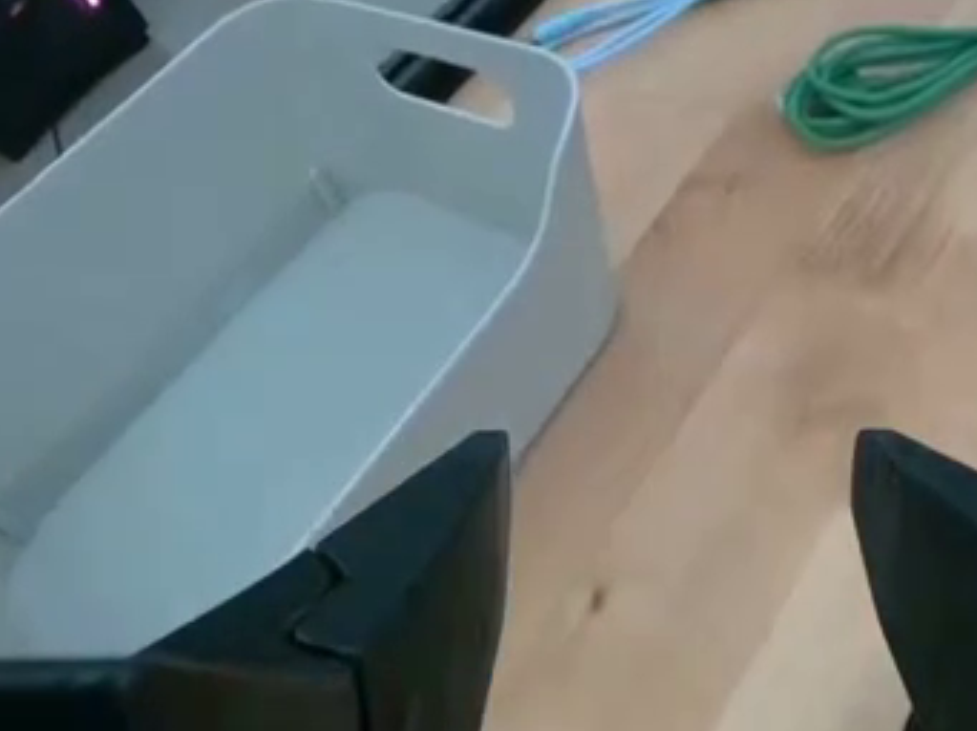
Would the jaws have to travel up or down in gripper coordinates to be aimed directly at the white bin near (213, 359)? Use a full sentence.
In the tool frame, pointing straight at the white bin near (213, 359) requires the gripper to move down.
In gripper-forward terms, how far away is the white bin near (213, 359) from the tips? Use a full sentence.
Along where the gripper points, the separation between its tips and the white bin near (213, 359) is 18.6 centimeters.
